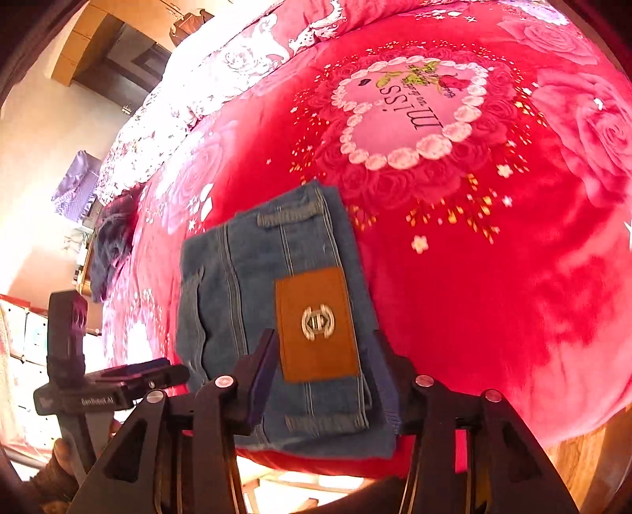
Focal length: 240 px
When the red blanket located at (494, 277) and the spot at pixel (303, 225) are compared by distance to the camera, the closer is the red blanket located at (494, 277).
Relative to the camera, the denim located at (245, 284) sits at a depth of 7.7 inches.
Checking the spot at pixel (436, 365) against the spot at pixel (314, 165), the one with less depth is the spot at pixel (436, 365).
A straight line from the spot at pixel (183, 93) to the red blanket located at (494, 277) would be 29.9 inches long.
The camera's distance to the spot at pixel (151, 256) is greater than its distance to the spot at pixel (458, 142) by 10.7 inches.
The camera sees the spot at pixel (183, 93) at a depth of 17.5 inches.
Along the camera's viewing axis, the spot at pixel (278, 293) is 7.2 inches out.
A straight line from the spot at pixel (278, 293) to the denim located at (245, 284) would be 1.3 inches long.
